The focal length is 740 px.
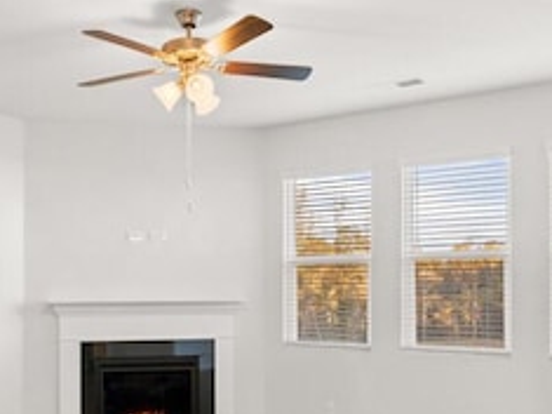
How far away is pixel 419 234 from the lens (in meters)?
5.68

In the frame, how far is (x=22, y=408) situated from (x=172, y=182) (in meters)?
2.20

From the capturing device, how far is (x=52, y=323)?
5.75 m

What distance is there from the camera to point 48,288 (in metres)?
5.80

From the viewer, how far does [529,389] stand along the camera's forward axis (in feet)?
16.6

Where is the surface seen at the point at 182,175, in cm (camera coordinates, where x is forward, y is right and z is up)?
(619, -80, 25)

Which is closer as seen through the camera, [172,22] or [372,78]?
[172,22]

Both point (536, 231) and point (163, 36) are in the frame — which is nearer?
point (163, 36)

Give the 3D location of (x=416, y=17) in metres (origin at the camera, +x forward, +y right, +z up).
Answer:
(3.88, 0.69, 0.92)

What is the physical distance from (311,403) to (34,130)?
10.4 feet

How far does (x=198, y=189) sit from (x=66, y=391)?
197 cm

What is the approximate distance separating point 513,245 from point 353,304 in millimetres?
1319

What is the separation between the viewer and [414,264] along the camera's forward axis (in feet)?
18.6

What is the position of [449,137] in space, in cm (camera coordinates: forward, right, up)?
(556, 124, 48)

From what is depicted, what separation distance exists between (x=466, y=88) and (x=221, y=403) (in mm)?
3039

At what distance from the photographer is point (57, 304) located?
5.67 metres

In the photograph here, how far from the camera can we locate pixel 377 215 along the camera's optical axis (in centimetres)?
584

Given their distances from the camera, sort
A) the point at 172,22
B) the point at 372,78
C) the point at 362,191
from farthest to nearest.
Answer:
the point at 362,191
the point at 372,78
the point at 172,22

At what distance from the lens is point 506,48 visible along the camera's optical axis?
4417 millimetres

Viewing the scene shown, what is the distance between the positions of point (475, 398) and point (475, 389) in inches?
2.6

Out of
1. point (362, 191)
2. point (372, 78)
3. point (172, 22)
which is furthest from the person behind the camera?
point (362, 191)

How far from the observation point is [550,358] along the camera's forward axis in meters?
5.01
